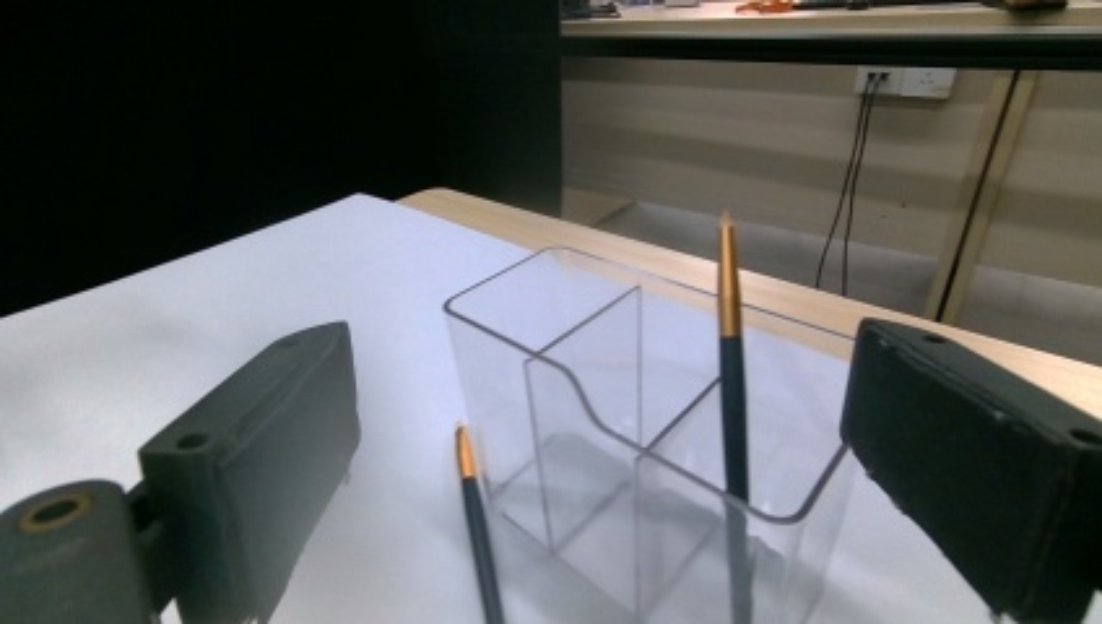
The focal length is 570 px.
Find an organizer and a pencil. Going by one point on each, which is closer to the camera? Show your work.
Organizer: at (583, 336), depth ≈ 19.1 cm
Pencil: at (469, 471), depth ≈ 25.9 cm
Comparison: 19.1 < 25.9
Closer to the camera: organizer
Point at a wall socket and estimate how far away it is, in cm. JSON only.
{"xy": [923, 84], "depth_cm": 111.4}
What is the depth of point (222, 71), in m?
0.909
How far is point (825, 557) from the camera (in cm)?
17.5
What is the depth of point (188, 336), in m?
0.390
